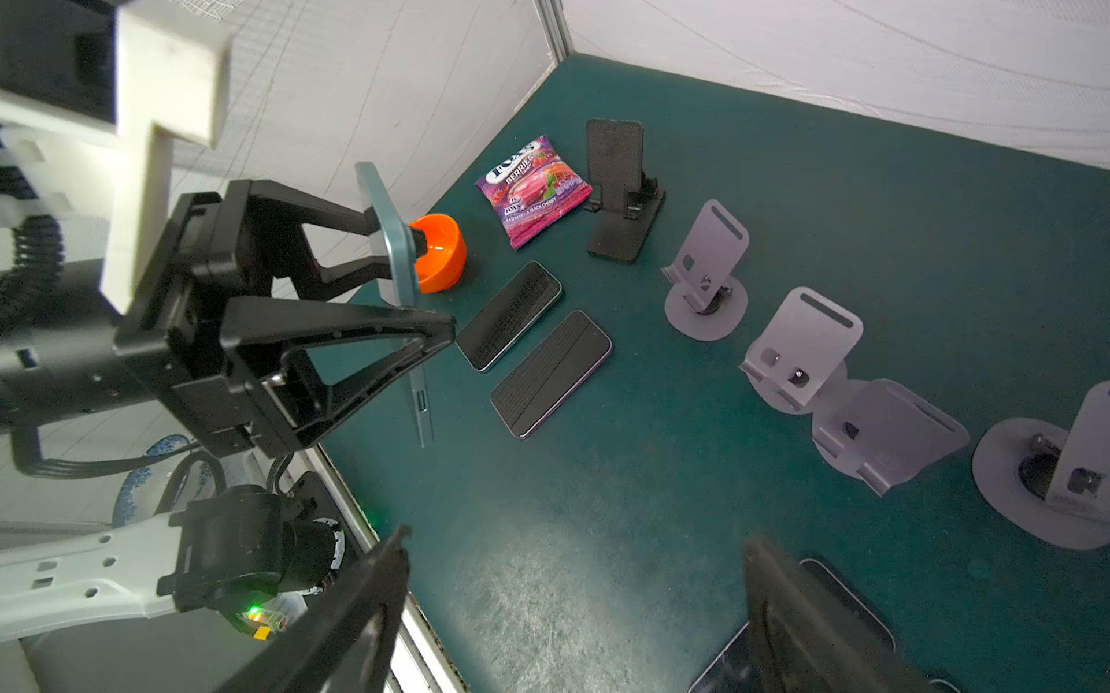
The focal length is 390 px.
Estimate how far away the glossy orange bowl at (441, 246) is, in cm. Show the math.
Physical size ≈ 10.7 cm
Opposite edges: (435, 213), (444, 289)
Size in pixels = sqrt((444 - 435)^2 + (289 - 213)^2) = 77 px
Depth = focal length * physical size / size in pixels = 390 * 10.7 / 77 = 54.2 cm
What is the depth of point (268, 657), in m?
0.059
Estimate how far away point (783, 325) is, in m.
0.327
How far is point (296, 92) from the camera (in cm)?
49.4
